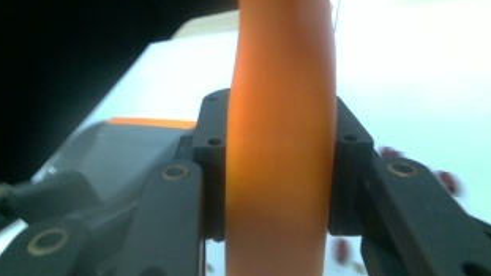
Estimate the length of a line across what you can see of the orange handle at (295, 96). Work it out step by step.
Physical size ≈ 2.1 cm
Endpoints: (231, 96), (333, 96)
Apparent size = 333 − 231 = 102 px
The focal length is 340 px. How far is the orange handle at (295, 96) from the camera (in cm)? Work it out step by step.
Depth = focal length × physical size / apparent size = 340 × 2.1 / 102 = 7.0 cm
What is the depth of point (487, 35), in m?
0.28
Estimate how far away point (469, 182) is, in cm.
20.4
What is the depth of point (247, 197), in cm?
7.3
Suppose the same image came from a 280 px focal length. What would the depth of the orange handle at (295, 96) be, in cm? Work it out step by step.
Depth = focal length × physical size / apparent size = 280 × 2.1 / 102 = 5.8 cm
